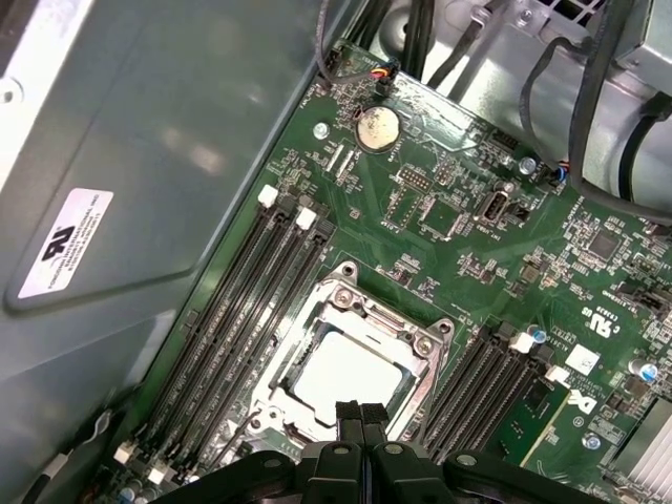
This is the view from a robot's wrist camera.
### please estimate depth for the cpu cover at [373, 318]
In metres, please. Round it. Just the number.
0.20

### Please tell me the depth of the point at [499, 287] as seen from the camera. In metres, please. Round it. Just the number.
0.20

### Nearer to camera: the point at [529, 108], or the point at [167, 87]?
point at [167, 87]

